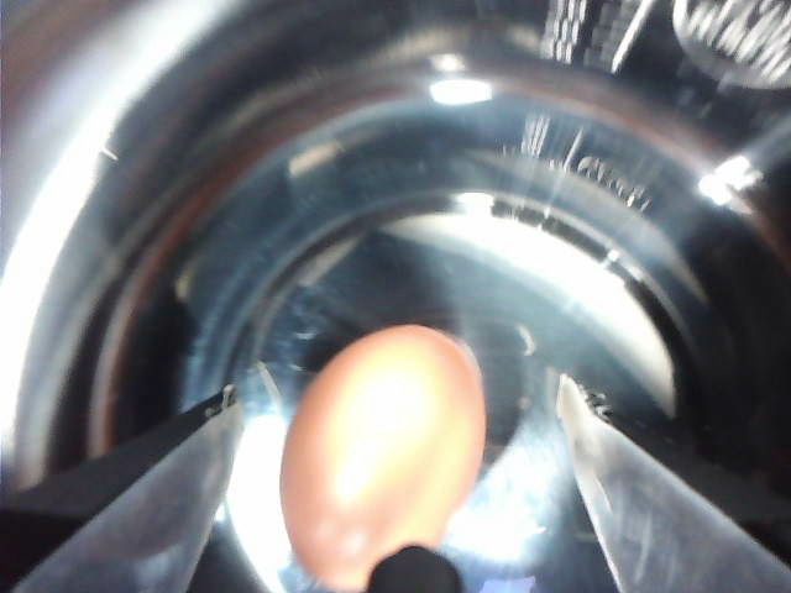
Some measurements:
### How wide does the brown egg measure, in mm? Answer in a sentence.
To grasp the brown egg, the gripper must open about 38 mm.

